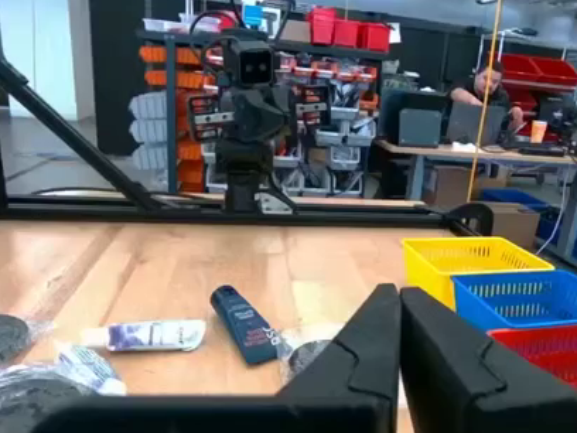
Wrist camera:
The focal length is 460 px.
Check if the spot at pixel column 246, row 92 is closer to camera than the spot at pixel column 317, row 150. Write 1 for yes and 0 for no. 1
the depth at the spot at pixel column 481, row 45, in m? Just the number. 3.83
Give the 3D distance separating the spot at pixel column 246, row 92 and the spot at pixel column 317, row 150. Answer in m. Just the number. 1.58
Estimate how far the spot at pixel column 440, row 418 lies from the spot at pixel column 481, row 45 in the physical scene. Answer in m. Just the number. 4.38
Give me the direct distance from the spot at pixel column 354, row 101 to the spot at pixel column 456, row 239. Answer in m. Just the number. 1.72
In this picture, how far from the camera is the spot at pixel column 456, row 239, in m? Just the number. 0.58
